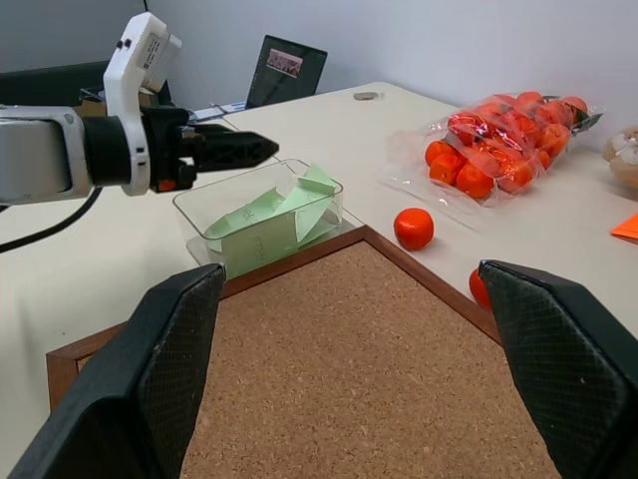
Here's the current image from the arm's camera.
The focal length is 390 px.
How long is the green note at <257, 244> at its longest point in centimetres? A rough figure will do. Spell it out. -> seven centimetres
